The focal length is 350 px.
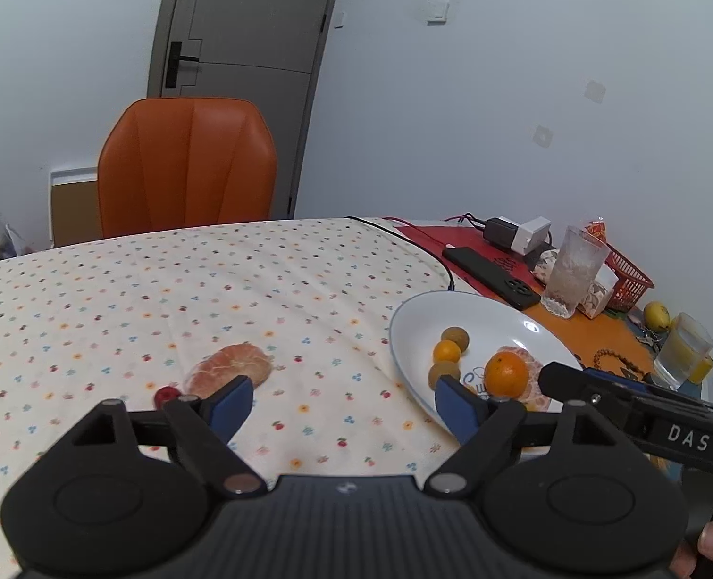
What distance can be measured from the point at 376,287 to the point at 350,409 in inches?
7.29

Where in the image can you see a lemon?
[657,315]

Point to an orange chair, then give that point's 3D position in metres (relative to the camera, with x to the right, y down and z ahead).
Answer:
[188,167], at (-0.445, -0.329, 0.817)

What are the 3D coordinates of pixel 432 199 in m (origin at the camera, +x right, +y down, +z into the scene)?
(0.258, -0.305, 1.139)

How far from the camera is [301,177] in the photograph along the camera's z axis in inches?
75.15

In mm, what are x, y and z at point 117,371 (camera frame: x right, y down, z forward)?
(-186, 63, 222)

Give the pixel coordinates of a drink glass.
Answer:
(683,358)

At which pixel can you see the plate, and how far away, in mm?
(412, 322), 317 mm

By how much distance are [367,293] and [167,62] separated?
5.211 ft

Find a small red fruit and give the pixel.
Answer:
(166,395)

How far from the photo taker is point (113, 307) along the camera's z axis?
0.280 m

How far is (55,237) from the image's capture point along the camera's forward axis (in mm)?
1195

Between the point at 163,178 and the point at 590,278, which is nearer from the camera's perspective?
the point at 590,278

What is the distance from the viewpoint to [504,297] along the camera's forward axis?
1.528 feet

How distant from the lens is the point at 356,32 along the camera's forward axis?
130.8 centimetres

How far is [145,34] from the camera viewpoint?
1055mm

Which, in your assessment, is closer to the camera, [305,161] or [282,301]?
[282,301]

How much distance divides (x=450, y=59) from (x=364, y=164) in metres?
0.596

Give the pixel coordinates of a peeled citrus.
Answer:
(230, 369)

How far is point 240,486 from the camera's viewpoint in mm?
57

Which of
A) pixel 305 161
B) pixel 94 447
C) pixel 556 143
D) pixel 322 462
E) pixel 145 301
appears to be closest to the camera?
pixel 94 447

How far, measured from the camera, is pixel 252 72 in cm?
145.6

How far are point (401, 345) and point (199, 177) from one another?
0.790 metres
